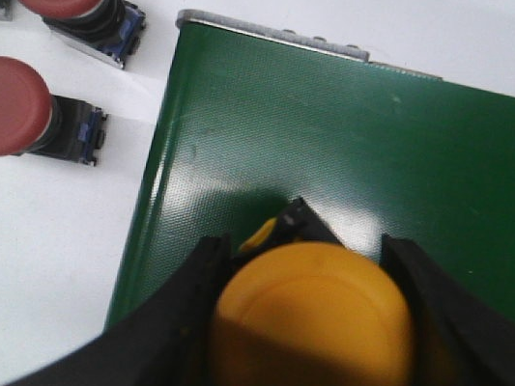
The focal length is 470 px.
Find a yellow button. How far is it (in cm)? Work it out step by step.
Position in the image: (313, 324)
Endpoints: (212, 328), (412, 328)
Apparent size = 412 − 212 = 200 px
True size ≈ 4.1 cm
Depth = focal length × true size ÷ apparent size = 470 × 4.1 ÷ 200 = 9.6 cm
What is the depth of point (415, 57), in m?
0.275
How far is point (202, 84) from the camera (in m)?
0.191
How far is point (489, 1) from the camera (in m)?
0.284
